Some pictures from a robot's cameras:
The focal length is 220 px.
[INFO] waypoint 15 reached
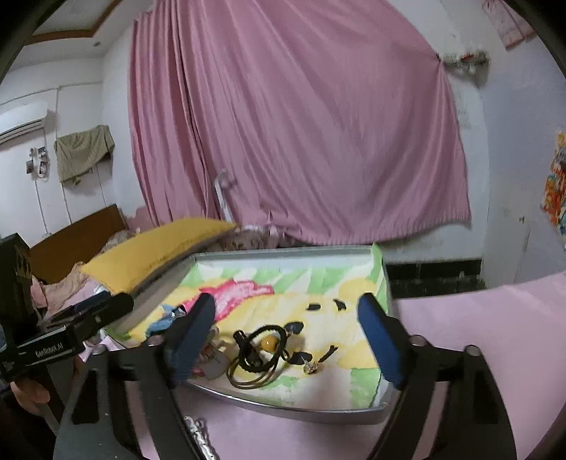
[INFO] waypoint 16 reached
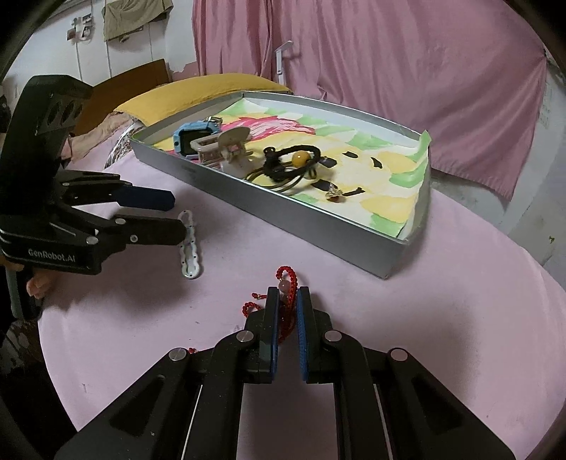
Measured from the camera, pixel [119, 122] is 137 cm away.
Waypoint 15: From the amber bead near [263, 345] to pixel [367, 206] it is 114 cm.
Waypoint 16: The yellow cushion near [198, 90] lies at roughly 54 cm from the camera.
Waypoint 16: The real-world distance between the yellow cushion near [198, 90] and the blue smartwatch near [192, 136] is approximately 53 cm.
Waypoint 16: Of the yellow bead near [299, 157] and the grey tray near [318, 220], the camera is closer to the grey tray.
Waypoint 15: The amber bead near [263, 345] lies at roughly 19 cm from the camera.
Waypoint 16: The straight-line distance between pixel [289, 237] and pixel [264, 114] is 28 cm.
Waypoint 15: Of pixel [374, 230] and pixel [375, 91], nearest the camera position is pixel [375, 91].
